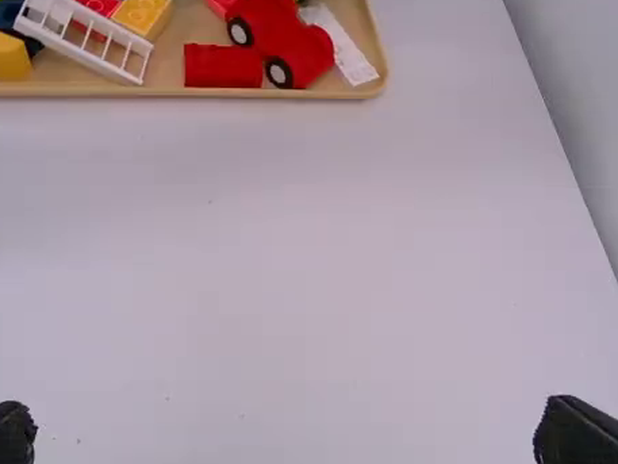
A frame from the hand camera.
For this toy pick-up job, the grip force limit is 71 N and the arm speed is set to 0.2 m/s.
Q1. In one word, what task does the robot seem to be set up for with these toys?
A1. Sorting

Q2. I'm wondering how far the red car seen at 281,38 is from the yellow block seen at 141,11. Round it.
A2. About 12cm

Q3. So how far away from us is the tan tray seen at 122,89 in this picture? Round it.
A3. About 41cm

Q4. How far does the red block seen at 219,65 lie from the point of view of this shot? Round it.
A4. About 43cm

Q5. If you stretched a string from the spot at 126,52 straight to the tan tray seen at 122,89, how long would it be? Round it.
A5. About 4cm

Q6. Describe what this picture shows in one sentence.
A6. A tan tray holding a red toy car, colourful blocks and a white ladder-like piece sits at the top of a mostly empty white table, with dark gripper tips at the lower corners.

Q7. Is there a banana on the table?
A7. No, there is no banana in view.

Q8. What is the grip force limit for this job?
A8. 71 N

